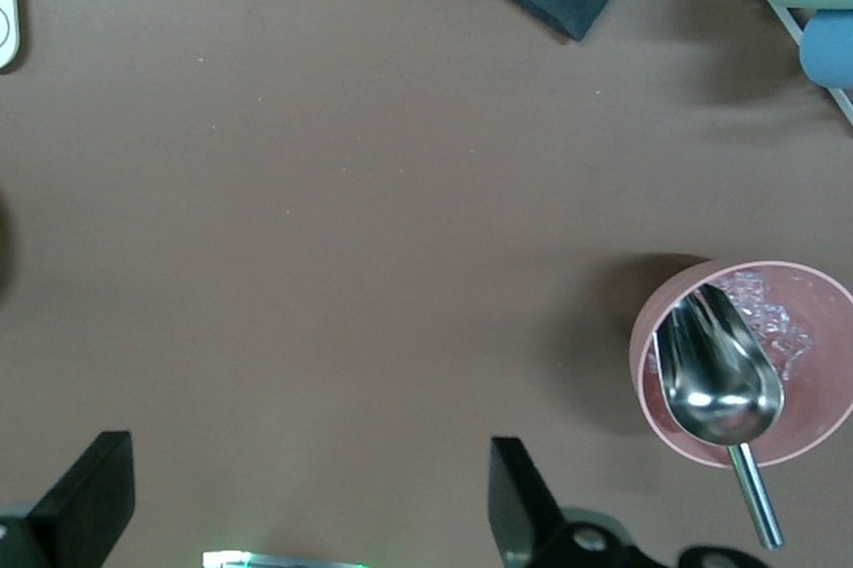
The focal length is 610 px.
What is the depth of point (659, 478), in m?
0.660
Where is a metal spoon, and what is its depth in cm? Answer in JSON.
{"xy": [722, 387], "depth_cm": 54.6}
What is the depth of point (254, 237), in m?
0.610
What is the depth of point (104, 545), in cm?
13.4
